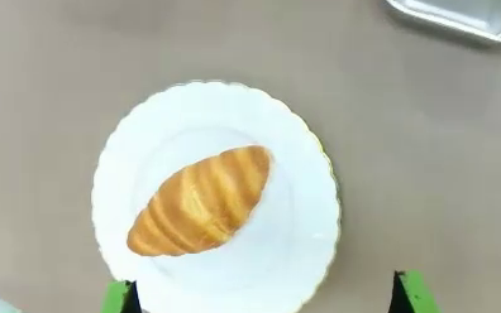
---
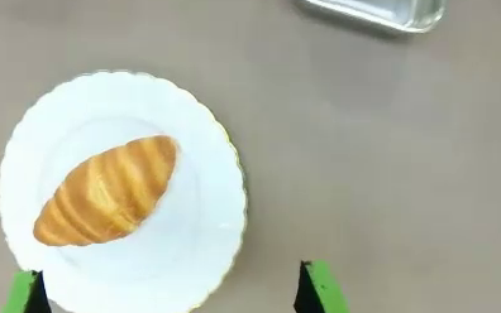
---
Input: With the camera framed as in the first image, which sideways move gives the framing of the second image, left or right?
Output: right
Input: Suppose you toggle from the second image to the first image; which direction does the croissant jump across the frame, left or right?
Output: right
